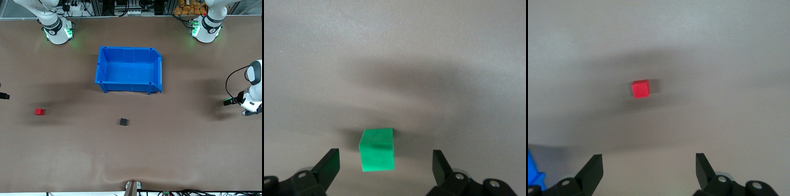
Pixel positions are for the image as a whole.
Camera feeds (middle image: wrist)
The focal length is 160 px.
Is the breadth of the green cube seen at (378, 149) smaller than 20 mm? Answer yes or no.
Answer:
no
